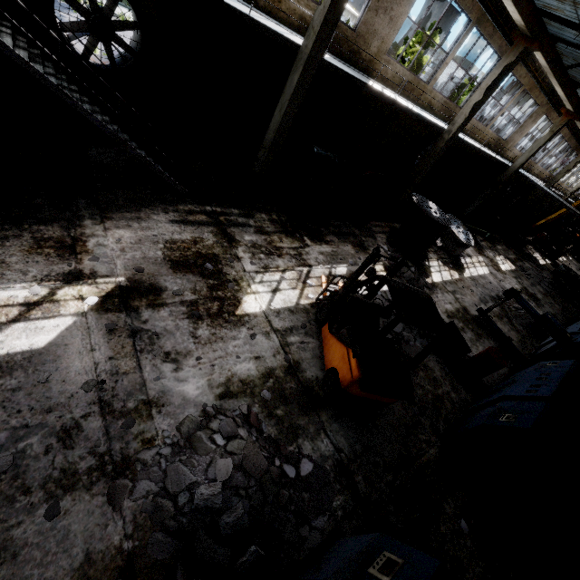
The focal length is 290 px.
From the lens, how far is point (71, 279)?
506 cm

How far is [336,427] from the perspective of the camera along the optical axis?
554 cm

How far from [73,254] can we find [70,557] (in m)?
4.53

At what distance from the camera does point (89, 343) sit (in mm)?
4527

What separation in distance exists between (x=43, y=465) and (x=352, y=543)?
3983mm

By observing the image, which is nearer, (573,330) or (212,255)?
(212,255)

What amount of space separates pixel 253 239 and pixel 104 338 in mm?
4574

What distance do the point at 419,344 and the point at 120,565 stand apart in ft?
25.9

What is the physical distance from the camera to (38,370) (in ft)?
13.2

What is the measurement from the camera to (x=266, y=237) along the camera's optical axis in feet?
28.0

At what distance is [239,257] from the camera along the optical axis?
24.4ft

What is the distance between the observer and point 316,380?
6.04 m

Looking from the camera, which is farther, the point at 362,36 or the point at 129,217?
the point at 362,36

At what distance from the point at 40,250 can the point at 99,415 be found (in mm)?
3233

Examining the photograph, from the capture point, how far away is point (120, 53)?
866 cm

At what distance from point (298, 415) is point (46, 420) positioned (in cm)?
372

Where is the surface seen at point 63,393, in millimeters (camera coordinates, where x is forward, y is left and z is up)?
(3979, 3102, -1424)

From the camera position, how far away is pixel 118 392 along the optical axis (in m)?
4.28

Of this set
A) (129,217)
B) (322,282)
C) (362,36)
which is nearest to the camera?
(129,217)

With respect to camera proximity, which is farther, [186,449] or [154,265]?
[154,265]

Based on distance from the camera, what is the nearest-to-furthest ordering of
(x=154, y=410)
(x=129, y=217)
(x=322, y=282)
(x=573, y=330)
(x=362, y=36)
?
(x=154, y=410) < (x=129, y=217) < (x=322, y=282) < (x=362, y=36) < (x=573, y=330)

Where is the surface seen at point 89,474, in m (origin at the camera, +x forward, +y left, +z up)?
(3.58, 2.48, -2.27)

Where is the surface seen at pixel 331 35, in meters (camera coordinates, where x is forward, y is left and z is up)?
(7.65, -1.09, 6.70)
